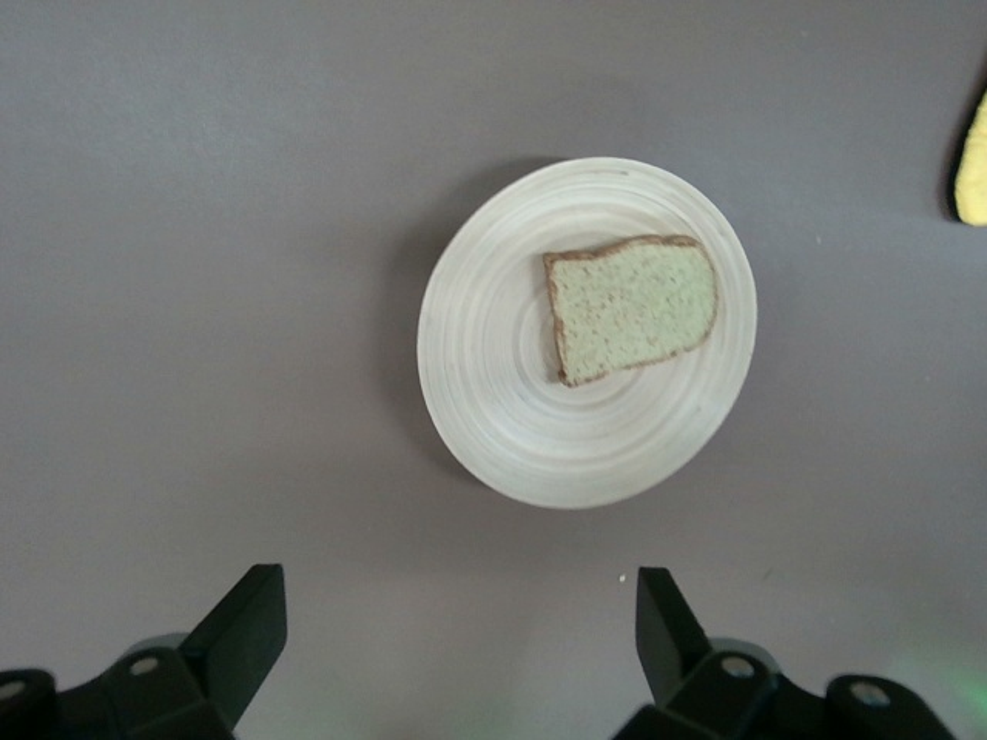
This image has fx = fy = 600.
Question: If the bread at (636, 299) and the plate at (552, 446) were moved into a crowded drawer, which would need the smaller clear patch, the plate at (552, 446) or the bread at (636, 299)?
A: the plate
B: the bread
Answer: B

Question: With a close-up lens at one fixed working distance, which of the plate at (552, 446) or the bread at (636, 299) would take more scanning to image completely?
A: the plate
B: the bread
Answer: A

